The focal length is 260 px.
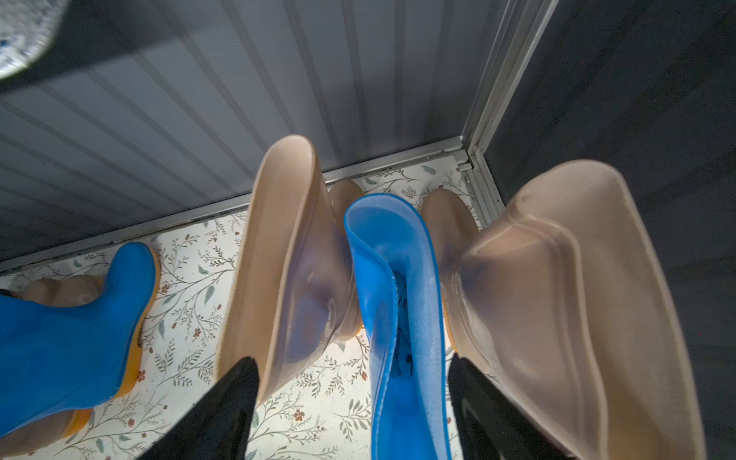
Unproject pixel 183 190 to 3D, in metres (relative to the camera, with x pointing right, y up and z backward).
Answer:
(-0.325, 0.062, -0.486)

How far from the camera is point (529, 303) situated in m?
0.17

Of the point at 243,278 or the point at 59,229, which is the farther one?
the point at 59,229

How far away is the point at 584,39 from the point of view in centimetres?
25.1

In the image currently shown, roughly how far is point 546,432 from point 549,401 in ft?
0.06

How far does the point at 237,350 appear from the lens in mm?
159

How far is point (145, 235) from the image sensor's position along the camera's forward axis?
0.53 meters

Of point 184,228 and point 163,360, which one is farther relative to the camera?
point 184,228

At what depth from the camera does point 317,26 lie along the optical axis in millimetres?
283

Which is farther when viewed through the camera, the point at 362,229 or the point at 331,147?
the point at 331,147

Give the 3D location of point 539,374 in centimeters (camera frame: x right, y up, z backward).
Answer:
(11.3, -8.5, -15.8)

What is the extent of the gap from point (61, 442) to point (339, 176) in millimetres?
606

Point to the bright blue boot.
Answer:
(398, 278)

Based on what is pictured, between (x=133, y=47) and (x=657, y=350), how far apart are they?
0.46 meters

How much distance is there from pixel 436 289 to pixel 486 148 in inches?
17.03

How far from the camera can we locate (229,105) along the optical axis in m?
0.35

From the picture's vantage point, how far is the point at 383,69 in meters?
0.34

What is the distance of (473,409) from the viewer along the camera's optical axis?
0.255ft
